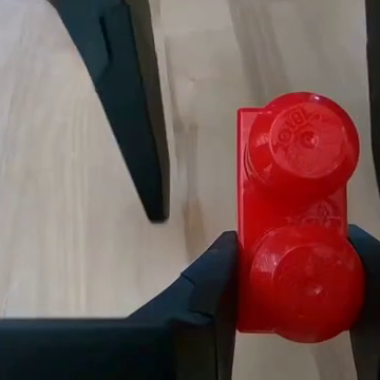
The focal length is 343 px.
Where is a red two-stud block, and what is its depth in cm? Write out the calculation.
Position in the image: (299, 228)
Endpoints: (300, 93), (300, 342)
Span in the image = 342 - 93 = 249 px
Physical span ≈ 5.2 cm
Distance from the camera = focal length × physical span / span in the image = 343 × 5.2 / 249 = 7.2 cm
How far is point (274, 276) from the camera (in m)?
0.066
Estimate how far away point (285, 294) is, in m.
0.066
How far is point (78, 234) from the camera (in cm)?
16.0
